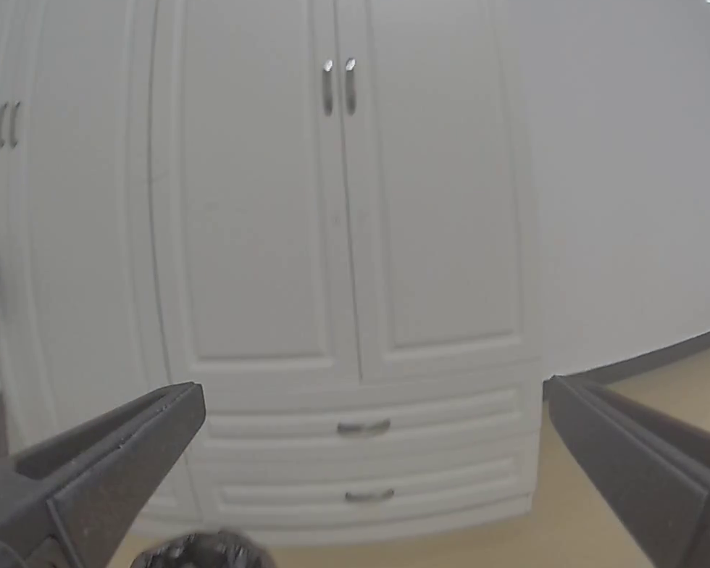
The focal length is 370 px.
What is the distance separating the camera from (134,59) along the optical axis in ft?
2.081

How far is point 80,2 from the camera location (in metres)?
0.597

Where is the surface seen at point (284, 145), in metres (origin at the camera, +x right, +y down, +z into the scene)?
(-0.139, -0.261, 0.684)

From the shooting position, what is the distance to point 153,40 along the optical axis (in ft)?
2.061

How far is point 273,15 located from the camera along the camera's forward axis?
631mm

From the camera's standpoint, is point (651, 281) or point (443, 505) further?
point (651, 281)

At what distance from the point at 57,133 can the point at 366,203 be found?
0.707 meters

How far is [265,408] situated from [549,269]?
1095 mm

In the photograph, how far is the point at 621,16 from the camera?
3.756 feet

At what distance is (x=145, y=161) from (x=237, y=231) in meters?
0.245

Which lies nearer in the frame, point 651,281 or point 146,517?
point 146,517

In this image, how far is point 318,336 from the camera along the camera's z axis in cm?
75.5

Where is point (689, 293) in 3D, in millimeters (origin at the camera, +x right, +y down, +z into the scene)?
(1531, 121, 1387)

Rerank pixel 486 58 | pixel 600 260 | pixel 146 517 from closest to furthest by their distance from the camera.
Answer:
pixel 486 58 → pixel 146 517 → pixel 600 260

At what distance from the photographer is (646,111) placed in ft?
4.044

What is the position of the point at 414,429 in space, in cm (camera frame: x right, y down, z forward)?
(12.5, 31.6, 80.0)

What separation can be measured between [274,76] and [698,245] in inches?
75.35

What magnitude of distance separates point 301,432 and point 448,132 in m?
0.687

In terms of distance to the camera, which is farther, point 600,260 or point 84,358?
point 600,260

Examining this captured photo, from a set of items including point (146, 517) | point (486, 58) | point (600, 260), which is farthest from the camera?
point (600, 260)

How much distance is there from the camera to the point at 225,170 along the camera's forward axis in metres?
0.688

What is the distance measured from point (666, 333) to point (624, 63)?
3.992 feet

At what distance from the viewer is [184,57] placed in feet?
2.100
